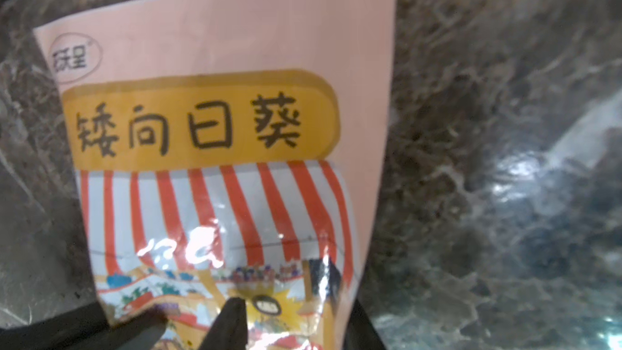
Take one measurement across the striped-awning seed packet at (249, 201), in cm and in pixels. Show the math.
Physical size ≈ 8.8 cm
Opposite edges: (84, 223), (378, 184)
Apparent size = sqrt((378 - 84)^2 + (223 - 184)^2) = 297 px
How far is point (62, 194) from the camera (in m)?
0.124
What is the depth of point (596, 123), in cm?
6.2
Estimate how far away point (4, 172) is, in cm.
13.1
